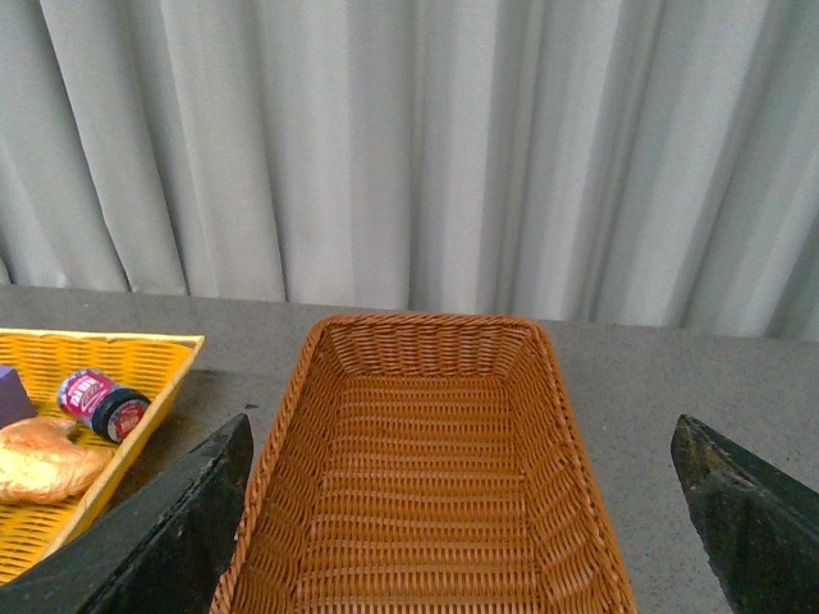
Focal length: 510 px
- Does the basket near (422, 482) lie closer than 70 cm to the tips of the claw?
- Yes.
